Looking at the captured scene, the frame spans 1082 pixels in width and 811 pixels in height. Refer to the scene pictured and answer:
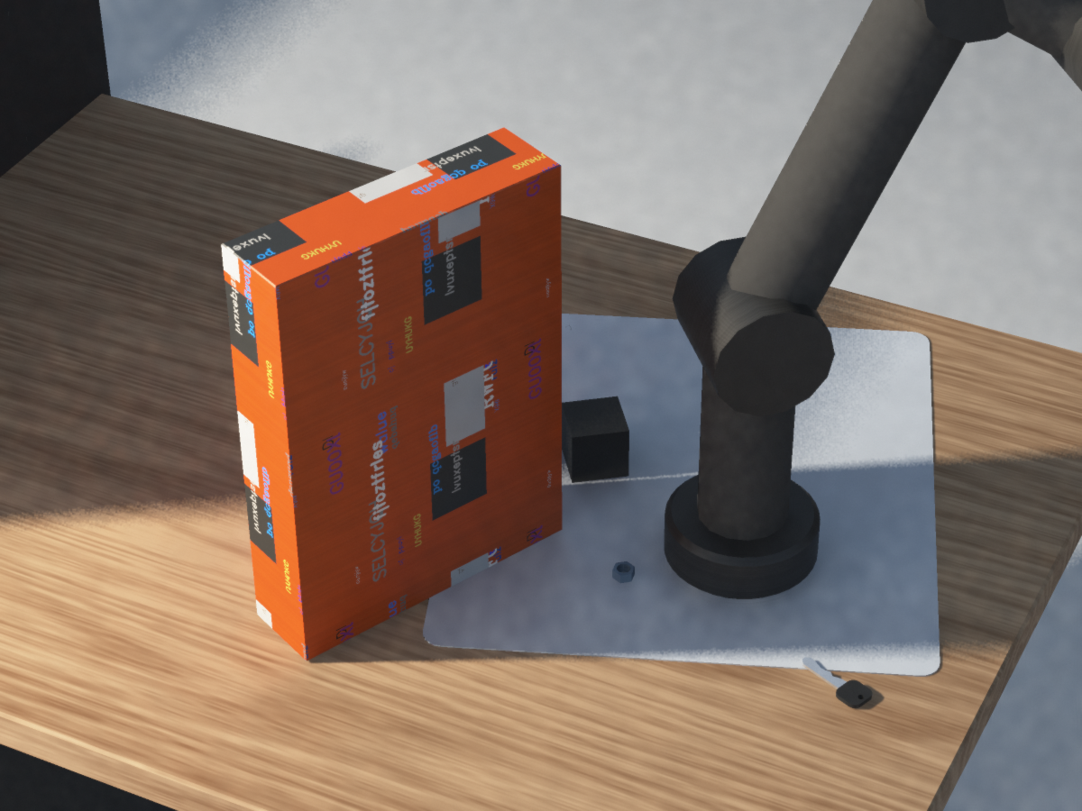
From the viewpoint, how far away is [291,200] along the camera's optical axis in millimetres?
2036

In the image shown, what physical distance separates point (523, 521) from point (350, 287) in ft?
0.874

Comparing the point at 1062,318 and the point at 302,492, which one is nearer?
the point at 302,492

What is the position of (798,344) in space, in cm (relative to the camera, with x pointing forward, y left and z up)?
(155.2, -15.3, 3.6)

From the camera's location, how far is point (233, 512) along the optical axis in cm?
173.5

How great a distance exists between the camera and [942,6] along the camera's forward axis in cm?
143.5

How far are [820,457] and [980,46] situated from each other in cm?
240.5

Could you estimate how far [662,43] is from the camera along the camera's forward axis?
4067mm

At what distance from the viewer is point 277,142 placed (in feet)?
6.903

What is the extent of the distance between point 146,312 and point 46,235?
135 mm

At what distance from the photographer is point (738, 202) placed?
3.708 m

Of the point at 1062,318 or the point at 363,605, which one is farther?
the point at 1062,318

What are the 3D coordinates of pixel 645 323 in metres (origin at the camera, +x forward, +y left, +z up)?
(1.902, -0.076, 0.060)

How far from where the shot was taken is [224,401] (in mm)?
1832

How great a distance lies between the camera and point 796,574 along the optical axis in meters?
1.660

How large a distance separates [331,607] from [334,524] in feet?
0.209

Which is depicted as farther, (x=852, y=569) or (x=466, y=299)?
(x=852, y=569)
